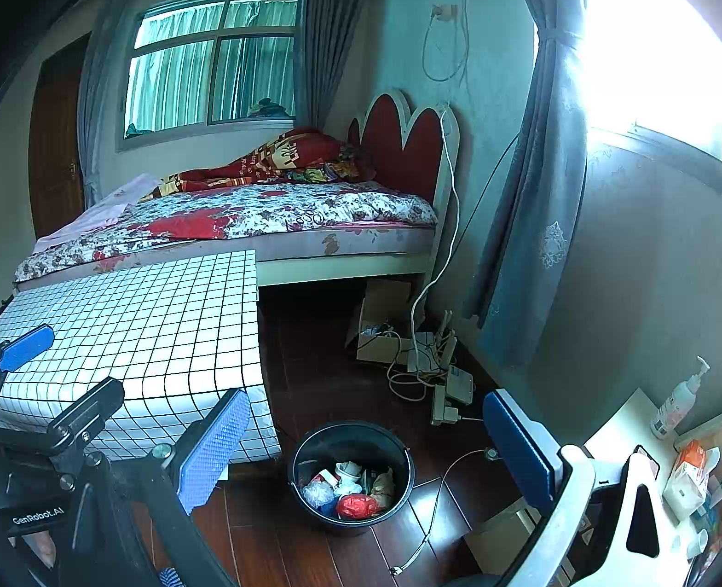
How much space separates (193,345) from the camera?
0.434m

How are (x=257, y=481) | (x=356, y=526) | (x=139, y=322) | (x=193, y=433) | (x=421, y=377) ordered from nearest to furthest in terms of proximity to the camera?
(x=193, y=433) < (x=356, y=526) < (x=139, y=322) < (x=257, y=481) < (x=421, y=377)

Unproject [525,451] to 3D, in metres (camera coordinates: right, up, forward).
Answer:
(0.052, -0.049, 0.068)

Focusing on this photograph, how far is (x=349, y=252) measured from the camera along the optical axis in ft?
3.338

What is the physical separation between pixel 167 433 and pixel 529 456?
0.552 m

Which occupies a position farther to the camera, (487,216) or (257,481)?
(487,216)

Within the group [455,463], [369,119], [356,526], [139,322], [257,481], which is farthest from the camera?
[369,119]

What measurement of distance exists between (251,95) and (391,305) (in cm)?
217.8

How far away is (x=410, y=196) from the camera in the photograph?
3.531ft

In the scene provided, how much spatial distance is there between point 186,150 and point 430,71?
1.832 m

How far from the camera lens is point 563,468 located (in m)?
0.055

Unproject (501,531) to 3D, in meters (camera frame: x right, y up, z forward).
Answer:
(0.285, -0.475, 0.365)

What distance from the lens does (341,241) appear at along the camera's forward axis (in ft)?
3.226

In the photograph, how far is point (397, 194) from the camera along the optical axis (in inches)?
44.07

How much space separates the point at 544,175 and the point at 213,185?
161.5cm

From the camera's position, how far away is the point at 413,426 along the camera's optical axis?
81.3 centimetres

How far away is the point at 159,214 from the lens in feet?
3.000

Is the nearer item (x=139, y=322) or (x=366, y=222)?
(x=139, y=322)

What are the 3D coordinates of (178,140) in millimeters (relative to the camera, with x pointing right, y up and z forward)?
(-1436, 1230, 1647)

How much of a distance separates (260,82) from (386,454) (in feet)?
8.961

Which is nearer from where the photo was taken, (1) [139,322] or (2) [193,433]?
(2) [193,433]

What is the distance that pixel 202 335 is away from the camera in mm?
460

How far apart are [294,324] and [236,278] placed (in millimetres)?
595
